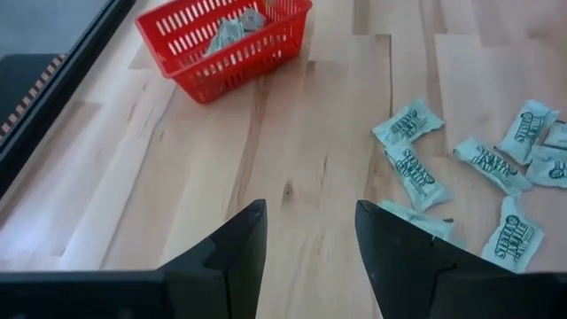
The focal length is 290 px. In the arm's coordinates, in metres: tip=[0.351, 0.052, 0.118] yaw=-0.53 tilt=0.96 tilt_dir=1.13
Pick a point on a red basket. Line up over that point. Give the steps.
Red basket: pixel (178, 27)
Spot straight below the gripper: (321, 279)
Offset right in the image ≈ -0.138 m
Offset up in the image ≈ 0.256 m
Image right, in the arm's axes = (cos(yaw), sin(yaw)) = (cos(-0.53), sin(-0.53)) = (0.863, -0.506)
Image up, in the arm's axes = (-sin(yaw), cos(yaw)) = (0.506, 0.863)
Move = offset right × image right + offset up × image up = -0.138 × (0.863, -0.506) + 0.256 × (0.506, 0.863) = (0.010, 0.291) m
New position = tip + move = (0.351, 0.052) + (0.010, 0.291) = (0.361, 0.343) m
Distance to move = √(0.010² + 0.291²) = 0.291 m
Lined up before moving (within 0.02 m)? 0.291 ≥ 0.02, so no
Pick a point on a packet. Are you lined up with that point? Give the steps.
Packet: pixel (508, 251)
Spot straight below the gripper: (321, 279)
Offset right in the image ≈ 0.124 m
Offset up in the image ≈ 0.011 m
Image right, in the arm's axes = (cos(yaw), sin(yaw)) = (cos(-0.53), sin(-0.53)) = (0.863, -0.506)
Image up, in the arm's axes = (-sin(yaw), cos(yaw)) = (0.506, 0.863)
Move = offset right × image right + offset up × image up = 0.124 × (0.863, -0.506) + 0.011 × (0.506, 0.863) = (0.113, -0.053) m
New position = tip + move = (0.351, 0.052) + (0.113, -0.053) = (0.464, -0.001) m
Distance to move = √(0.113² + (-0.053)²) = 0.125 m
Lined up (within 0.02 m)? 0.125 ≥ 0.02, so no
